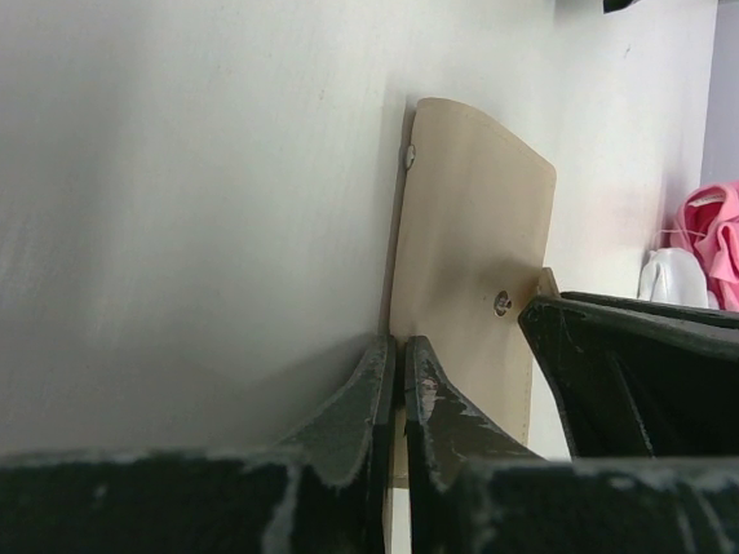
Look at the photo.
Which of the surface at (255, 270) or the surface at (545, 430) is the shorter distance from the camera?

the surface at (255, 270)

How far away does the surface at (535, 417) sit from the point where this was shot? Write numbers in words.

ten inches

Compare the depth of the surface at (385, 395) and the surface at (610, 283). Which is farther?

the surface at (610, 283)

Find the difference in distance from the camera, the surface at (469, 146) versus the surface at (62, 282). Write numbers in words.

three inches

